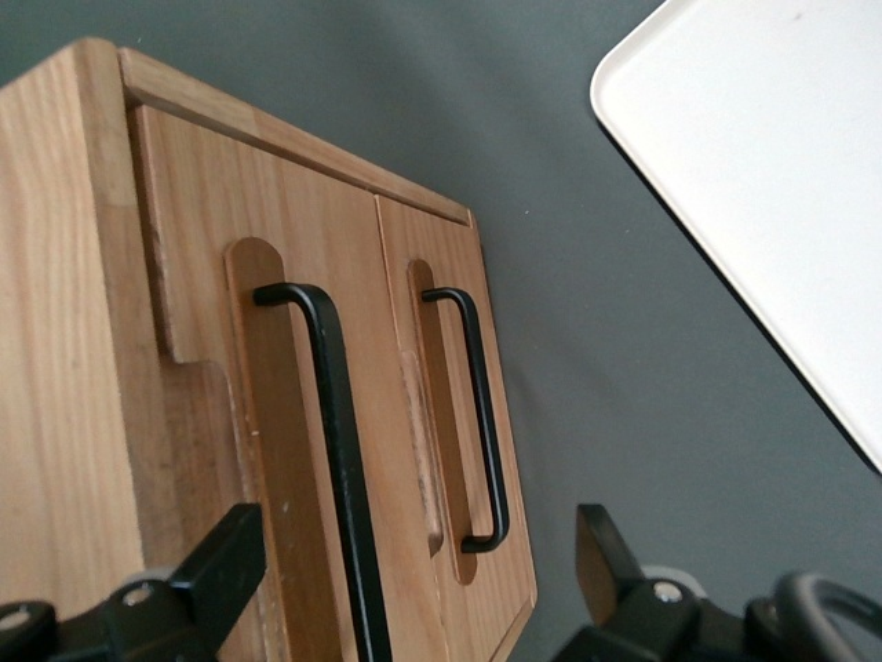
- vertical fingertip jog to the handle at (473, 545) in wrist frame: 4.0 in down
- left or right from the fingertips to the handle at (473, 545): right
- forward distance from the fingertips along the approach axis to the handle at (473, 545): 6.4 in
